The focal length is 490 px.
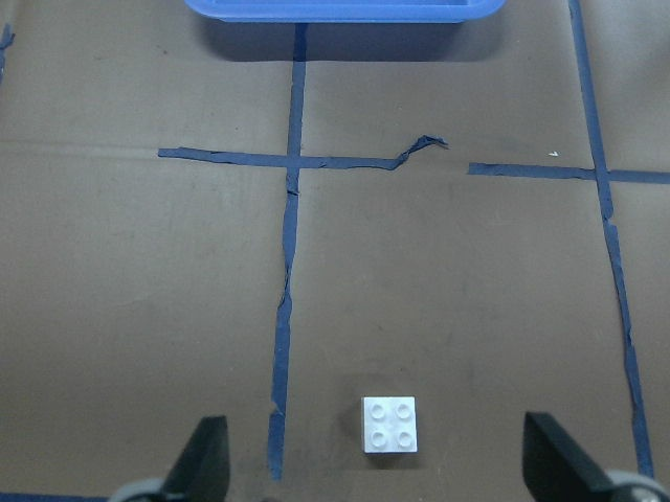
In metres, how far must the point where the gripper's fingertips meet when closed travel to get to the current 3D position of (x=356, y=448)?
0.164

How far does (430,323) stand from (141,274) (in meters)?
0.203

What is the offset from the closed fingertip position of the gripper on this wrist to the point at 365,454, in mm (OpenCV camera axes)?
(6, 72, 149)

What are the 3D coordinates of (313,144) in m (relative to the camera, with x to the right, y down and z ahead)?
(-0.018, -0.081, 0.373)

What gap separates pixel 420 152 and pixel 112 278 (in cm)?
24.2

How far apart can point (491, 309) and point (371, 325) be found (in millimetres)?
85

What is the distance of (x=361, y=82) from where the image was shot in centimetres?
39.1

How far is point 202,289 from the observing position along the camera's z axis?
0.336m

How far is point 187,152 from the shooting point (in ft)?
1.201

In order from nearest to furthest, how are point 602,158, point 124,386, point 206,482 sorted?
point 206,482 < point 124,386 < point 602,158

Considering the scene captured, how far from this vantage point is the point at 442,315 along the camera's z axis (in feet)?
1.108

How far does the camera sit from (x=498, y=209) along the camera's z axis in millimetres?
363

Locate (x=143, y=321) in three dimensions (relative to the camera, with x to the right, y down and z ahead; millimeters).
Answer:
(-130, 48, 328)

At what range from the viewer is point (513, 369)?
1.077 feet

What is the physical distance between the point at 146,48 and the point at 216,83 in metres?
0.067

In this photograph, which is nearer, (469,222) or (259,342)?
(259,342)

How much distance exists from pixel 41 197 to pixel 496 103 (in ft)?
1.159

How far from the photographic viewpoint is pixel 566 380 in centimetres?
32.8

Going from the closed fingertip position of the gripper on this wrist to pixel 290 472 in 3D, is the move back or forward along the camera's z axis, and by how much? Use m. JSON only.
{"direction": "forward", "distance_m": 0.144}

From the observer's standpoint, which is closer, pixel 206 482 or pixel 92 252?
pixel 206 482

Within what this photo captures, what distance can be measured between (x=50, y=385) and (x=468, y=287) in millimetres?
286

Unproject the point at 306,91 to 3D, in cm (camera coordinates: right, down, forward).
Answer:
(-2.5, -12.7, 38.6)

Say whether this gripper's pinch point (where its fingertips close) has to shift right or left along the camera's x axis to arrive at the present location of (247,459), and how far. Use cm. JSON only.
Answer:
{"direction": "left", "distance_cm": 6.8}

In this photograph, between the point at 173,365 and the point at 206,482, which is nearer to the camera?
the point at 206,482

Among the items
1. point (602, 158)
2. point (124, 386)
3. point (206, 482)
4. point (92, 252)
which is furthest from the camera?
point (602, 158)

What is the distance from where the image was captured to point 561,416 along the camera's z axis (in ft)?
1.051

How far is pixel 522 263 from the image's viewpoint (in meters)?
0.352
